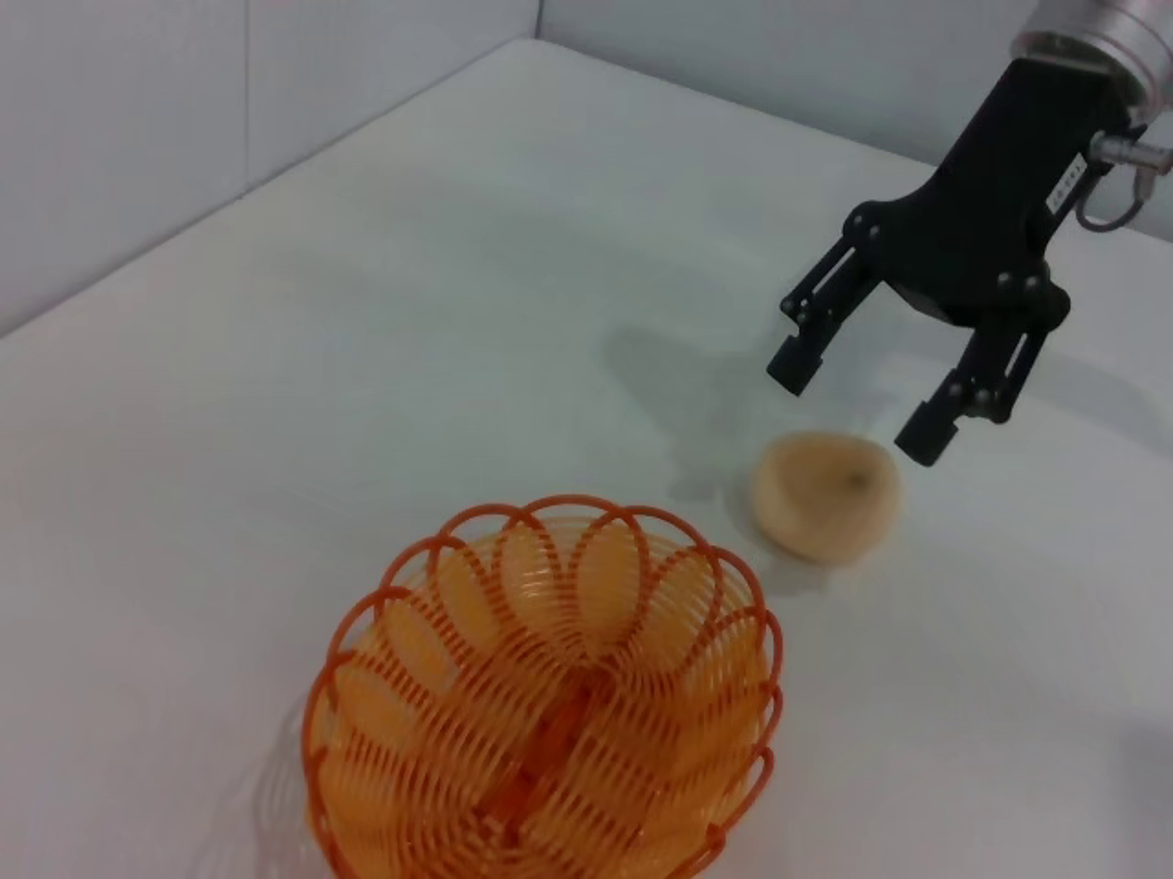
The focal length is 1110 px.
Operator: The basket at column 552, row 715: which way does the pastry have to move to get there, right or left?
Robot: left
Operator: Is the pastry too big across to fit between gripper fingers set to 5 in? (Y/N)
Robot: N
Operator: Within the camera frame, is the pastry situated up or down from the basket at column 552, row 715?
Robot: up
